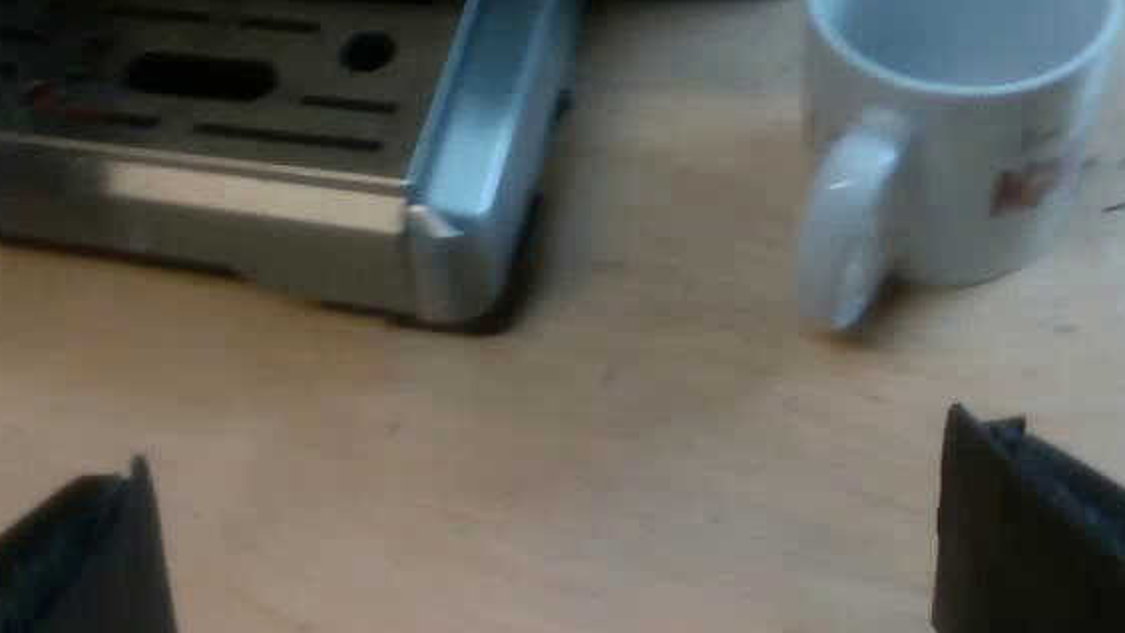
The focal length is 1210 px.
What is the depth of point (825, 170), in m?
0.32
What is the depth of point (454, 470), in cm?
37.0
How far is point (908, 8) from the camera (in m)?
0.37
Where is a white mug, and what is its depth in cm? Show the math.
Location: (960, 90)
Opposite edges: (805, 104), (1095, 110)
Size in the image = √((1095 − 805)² + (110 − 104)²) = 290 px
Physical size ≈ 7.5 cm
Distance from the camera = focal length × physical size ÷ size in the image = 1210 × 7.5 ÷ 290 = 31.3 cm
